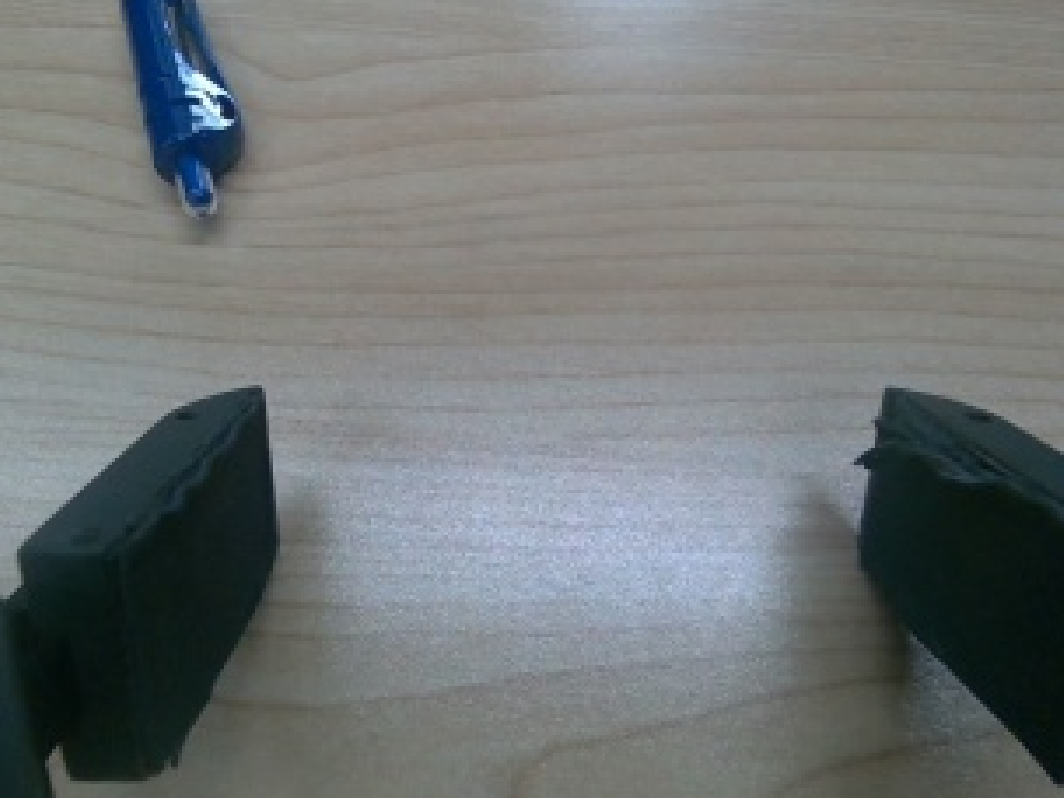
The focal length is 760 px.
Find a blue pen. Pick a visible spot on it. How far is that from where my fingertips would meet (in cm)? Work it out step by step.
Where the fingertips would meet: pixel (562, 432), depth ≈ 11.2 cm
Blue pen: pixel (190, 113), depth ≈ 13.2 cm
Forward = object depth - fingertip depth = 13.2 - 11.2 = 2.0 cm
Right of the fingertips ≈ -6.3 cm
Down from the fingertips ≈ -5.4 cm
Total distance = sqrt(forward^2 + right^2 + down^2) = sqrt(2.0^2 + (-6.3)^2 + (-5.4)^2) = 8.5 cm
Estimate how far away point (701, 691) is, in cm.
9.5
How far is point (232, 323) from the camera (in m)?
0.121
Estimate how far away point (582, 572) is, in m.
0.103
